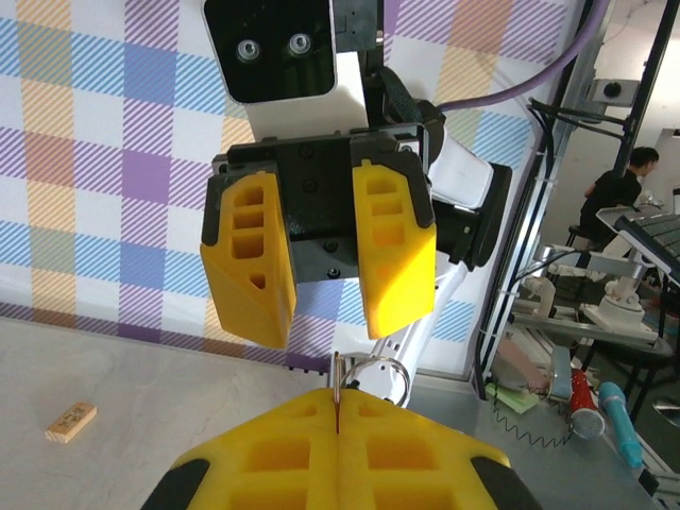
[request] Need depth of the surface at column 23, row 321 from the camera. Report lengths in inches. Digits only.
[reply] 30.5
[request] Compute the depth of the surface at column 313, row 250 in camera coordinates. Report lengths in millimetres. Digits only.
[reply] 191
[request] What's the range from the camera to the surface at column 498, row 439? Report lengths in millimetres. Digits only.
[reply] 698
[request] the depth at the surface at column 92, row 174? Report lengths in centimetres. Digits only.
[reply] 76.3
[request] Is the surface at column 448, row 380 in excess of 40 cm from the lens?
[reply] Yes
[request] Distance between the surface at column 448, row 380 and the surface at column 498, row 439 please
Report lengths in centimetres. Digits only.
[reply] 16.5
